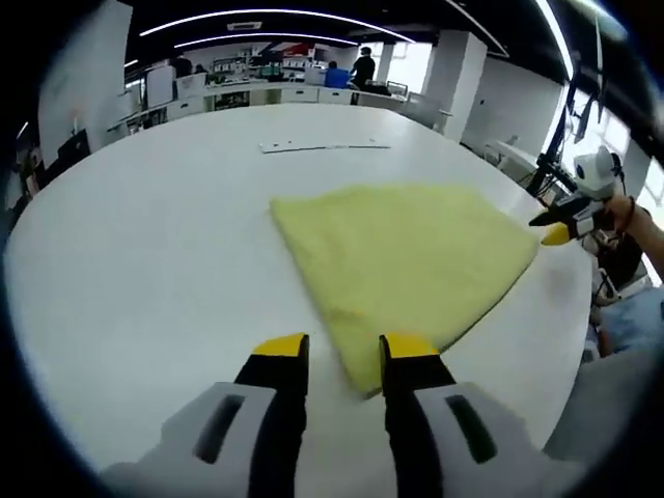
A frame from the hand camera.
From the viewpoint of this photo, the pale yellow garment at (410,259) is 21cm away.
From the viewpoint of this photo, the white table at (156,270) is 16cm away.
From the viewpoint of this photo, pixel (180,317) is 13cm away.
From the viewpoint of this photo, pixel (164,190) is 25cm away.
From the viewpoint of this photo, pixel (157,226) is 20cm away.
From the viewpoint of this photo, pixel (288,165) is 33cm away.
